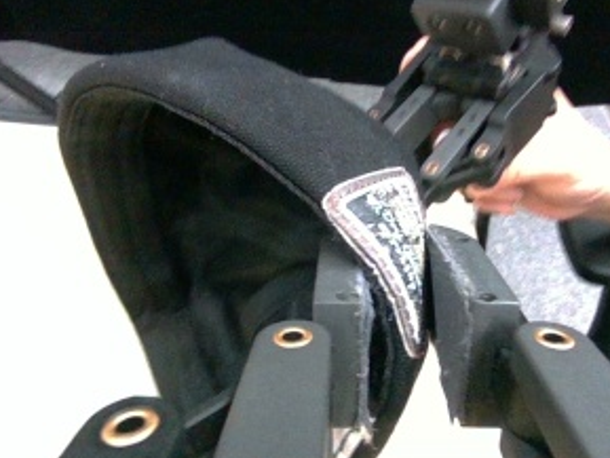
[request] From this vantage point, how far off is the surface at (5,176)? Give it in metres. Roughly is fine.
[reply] 0.41 m
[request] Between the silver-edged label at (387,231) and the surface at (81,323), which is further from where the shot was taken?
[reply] the surface at (81,323)
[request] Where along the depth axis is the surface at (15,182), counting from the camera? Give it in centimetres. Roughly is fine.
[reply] 41 cm
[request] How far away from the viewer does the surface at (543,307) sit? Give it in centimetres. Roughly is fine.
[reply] 107 cm
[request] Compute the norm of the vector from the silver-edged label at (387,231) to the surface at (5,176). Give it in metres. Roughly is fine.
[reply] 0.42 m
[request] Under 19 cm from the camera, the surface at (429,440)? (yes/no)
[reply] no
